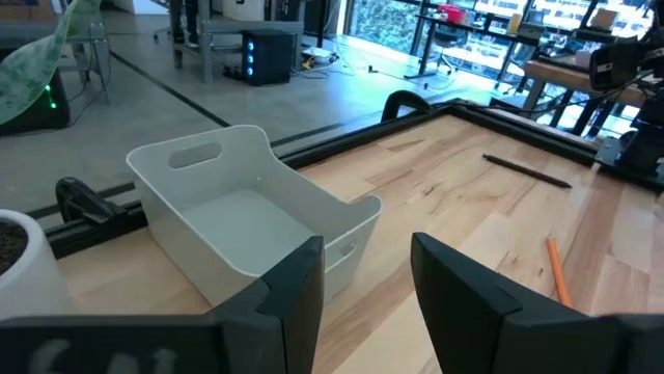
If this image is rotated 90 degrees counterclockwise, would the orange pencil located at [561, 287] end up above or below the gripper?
Above
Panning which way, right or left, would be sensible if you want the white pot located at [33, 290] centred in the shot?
Left
